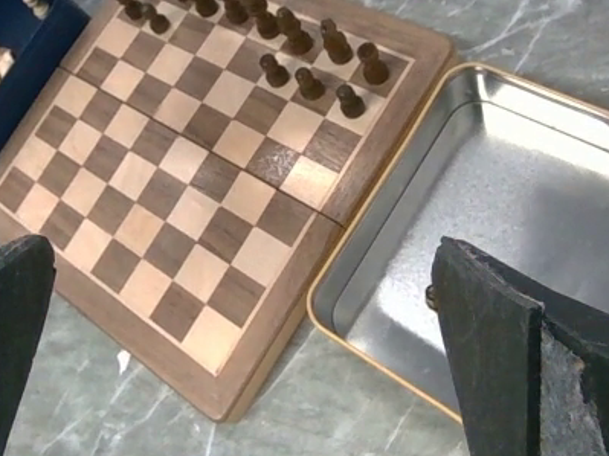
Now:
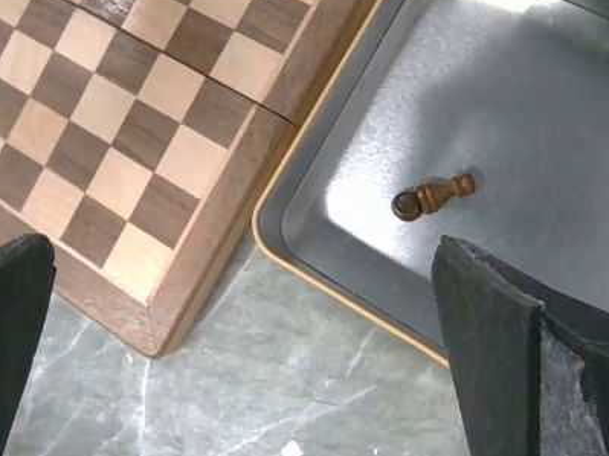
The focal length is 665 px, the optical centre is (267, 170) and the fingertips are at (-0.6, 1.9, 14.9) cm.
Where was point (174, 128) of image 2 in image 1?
[249, 230]
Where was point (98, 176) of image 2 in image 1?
[184, 266]
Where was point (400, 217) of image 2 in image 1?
[433, 309]
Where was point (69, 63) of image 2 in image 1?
[169, 177]
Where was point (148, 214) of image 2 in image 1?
[223, 298]
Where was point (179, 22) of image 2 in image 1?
[257, 147]
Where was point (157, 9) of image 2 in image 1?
[241, 137]
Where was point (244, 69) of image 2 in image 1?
[308, 184]
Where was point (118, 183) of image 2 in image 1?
[200, 273]
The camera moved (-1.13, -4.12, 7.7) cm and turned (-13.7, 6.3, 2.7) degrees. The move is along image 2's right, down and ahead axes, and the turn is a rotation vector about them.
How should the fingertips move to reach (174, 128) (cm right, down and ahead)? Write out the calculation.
Match in image 1: (249, 230)
Lens distortion: small
Corrected for the turn = (249, 230) rotated by (13.7, -6.3, -2.7) degrees = (174, 72)
Shift in y = 72 - 128 = -56 px
Pixels from centre = 72 - 170 = -98 px
Depth = (focal length * move down - pixels from centre * move ahead) / shift = (665 * (-4.12) - (-98) * 7.7) / (-56) = (-2739.8 - (-754.6)) / (-56) = -1985.2 / (-56) = 35.5 cm
Right of the camera = (x - centre x) * depth / focal length = (174 - 267) * 35.5 / 665 = -5.0 cm
Down from the camera = (y - centre y) * depth / focal length = (128 - 170) * 35.5 / 665 = -2.2 cm
From the fingertips = (right, down, depth) - fingertips = (-5.0, -2.2, 35.5) - (-0.6, 1.9, 14.9) = (-4.4, -4.1, 20.6) cm
Would the fingertips close on that exact spot? no
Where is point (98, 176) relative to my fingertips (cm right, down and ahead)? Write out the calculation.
Match in image 1: (184, 266)
Lens distortion: small
Corrected for the turn = (184, 266) rotated by (13.7, -6.3, -2.7) degrees = (110, 112)
Shift in y = 112 - 176 = -64 px
Pixels from centre = 112 - 170 = -58 px
Depth = (focal length * move down - pixels from centre * move ahead) / shift = (665 * (-4.12) - (-58) * 7.7) / (-64) = (-2739.8 - (-446.6)) / (-64) = -2293.2 / (-64) = 35.8 cm
Right of the camera = (x - centre x) * depth / focal length = (98 - 267) * 35.8 / 665 = -9.1 cm
Down from the camera = (y - centre y) * depth / focal length = (176 - 170) * 35.8 / 665 = 0.3 cm
From the fingertips = (right, down, depth) - fingertips = (-9.1, 0.3, 35.8) - (-0.6, 1.9, 14.9) = (-8.5, -1.6, 20.9) cm
Would the fingertips close on that exact spot? no
